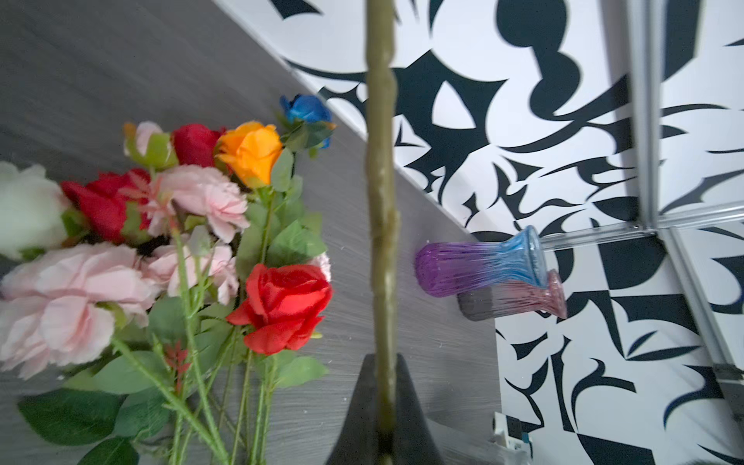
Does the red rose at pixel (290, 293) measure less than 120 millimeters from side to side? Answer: yes
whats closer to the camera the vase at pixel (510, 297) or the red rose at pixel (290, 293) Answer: the red rose
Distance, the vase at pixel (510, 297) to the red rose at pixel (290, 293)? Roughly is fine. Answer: around 533 millimeters
